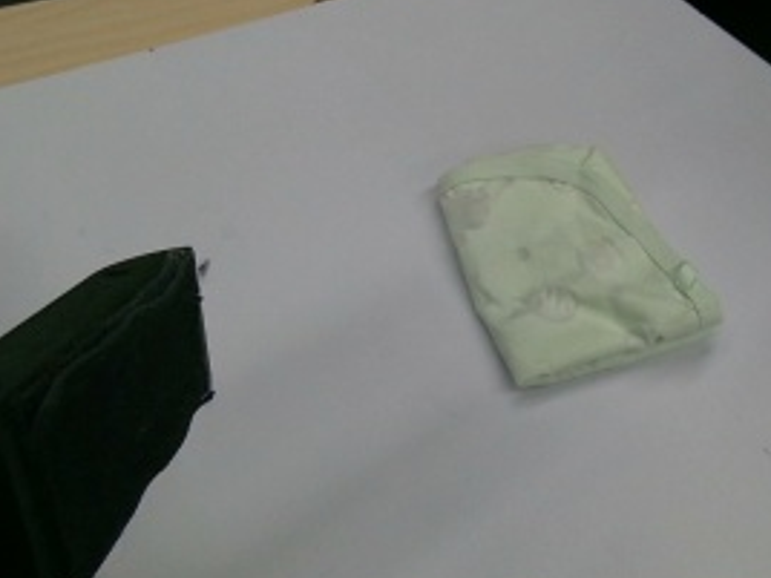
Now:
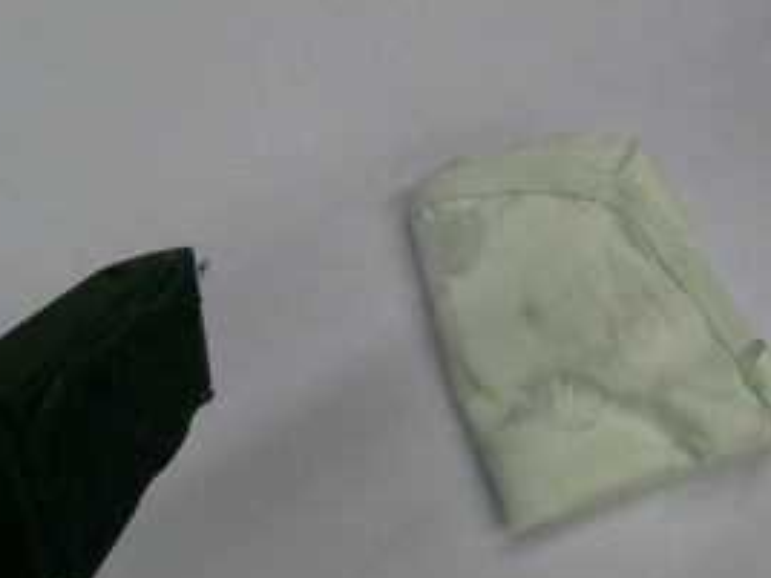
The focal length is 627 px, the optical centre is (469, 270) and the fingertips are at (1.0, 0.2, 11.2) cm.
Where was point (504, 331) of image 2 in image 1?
[507, 265]
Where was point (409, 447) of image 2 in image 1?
[444, 337]
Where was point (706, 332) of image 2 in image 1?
[647, 260]
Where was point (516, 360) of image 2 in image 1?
[515, 282]
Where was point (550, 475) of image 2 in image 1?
[542, 348]
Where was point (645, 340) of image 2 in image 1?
[605, 266]
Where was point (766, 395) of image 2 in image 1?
[689, 293]
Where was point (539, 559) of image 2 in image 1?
[538, 411]
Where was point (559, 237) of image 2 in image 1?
[542, 205]
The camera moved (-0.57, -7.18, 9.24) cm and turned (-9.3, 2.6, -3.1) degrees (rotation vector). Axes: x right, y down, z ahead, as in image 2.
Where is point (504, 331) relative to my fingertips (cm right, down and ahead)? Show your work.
In image 1: (507, 265)
Lens distortion: small
Corrected for the turn = (507, 265) rotated by (9.3, -2.6, 3.1) degrees = (482, 164)
Shift in y = 164 - 331 = -167 px
Pixels from centre = 164 - 270 = -106 px
Depth = (focal length · move down - pixels from centre · move ahead) / shift = (627 · (-7.18) - (-106) · 9.24) / (-167) = (-4501.86 - (-979.44)) / (-167) = -3522.42 / (-167) = 21.1 cm
Right of the camera = (x - centre x) · depth / focal length = (504 - 469) · 21.1 / 627 = 1.2 cm
Down from the camera = (y - centre y) · depth / focal length = (331 - 270) · 21.1 / 627 = 2.1 cm
From the fingertips = (right, down, depth) - fingertips = (1.2, 2.1, 21.1) - (1.0, 0.2, 11.2) = (0.2, 1.9, 9.9) cm
If I closed now, would that point be between the fingertips? no
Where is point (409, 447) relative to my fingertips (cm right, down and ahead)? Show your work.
In image 1: (444, 337)
Lens distortion: small
Corrected for the turn = (444, 337) rotated by (9.3, -2.6, 3.1) degrees = (415, 233)
Shift in y = 233 - 447 = -214 px
Pixels from centre = 233 - 270 = -37 px
Depth = (focal length · move down - pixels from centre · move ahead) / shift = (627 · (-7.18) - (-37) · 9.24) / (-214) = (-4501.86 - (-341.88)) / (-214) = -4159.98 / (-214) = 19.4 cm
Right of the camera = (x - centre x) · depth / focal length = (409 - 469) · 19.4 / 627 = -1.9 cm
Down from the camera = (y - centre y) · depth / focal length = (447 - 270) · 19.4 / 627 = 5.5 cm
From the fingertips = (right, down, depth) - fingertips = (-1.9, 5.5, 19.4) - (1.0, 0.2, 11.2) = (-2.9, 5.3, 8.2) cm
If I closed now, would that point be between the fingertips? no
